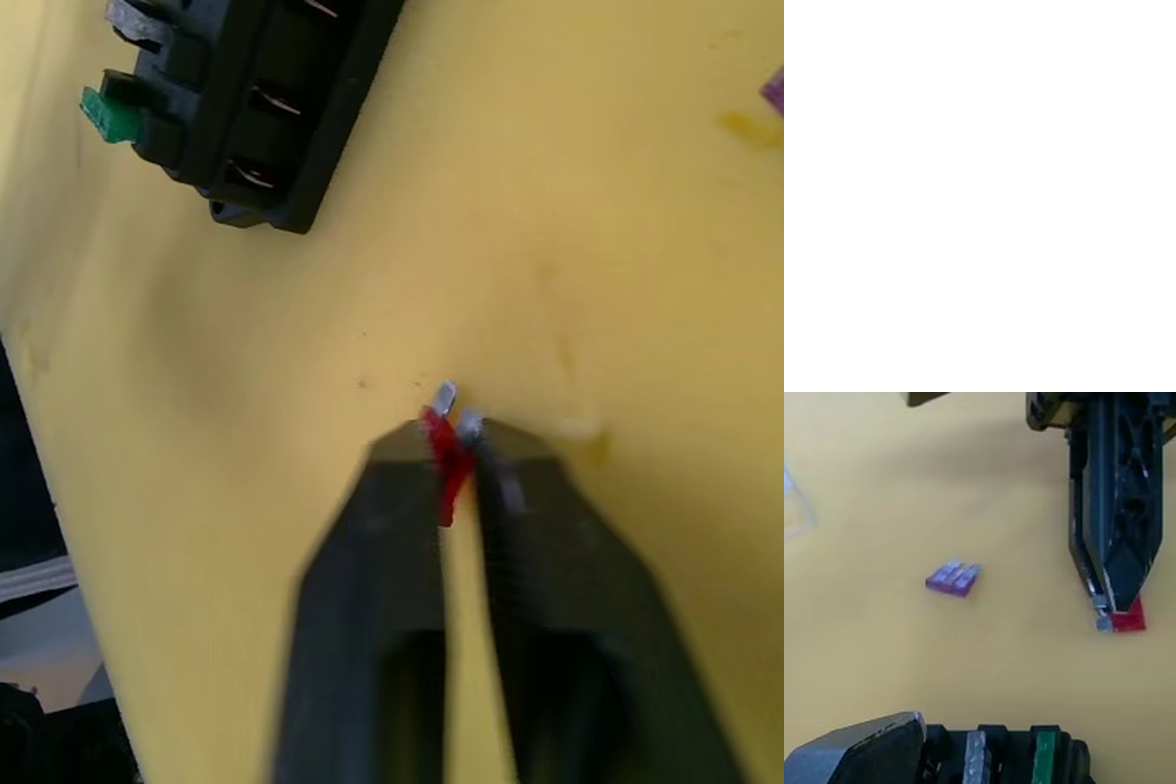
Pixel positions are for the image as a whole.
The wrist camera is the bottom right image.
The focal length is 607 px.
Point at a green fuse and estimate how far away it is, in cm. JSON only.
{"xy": [1044, 764], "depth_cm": 15.9}
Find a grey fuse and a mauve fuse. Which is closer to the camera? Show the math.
Grey fuse: at (980, 767), depth ≈ 15.9 cm
Mauve fuse: at (955, 582), depth ≈ 24.6 cm
Depths: 15.9 < 24.6
Answer: grey fuse
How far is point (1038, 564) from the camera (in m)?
0.253
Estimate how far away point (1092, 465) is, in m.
0.210
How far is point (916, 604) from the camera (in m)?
0.249
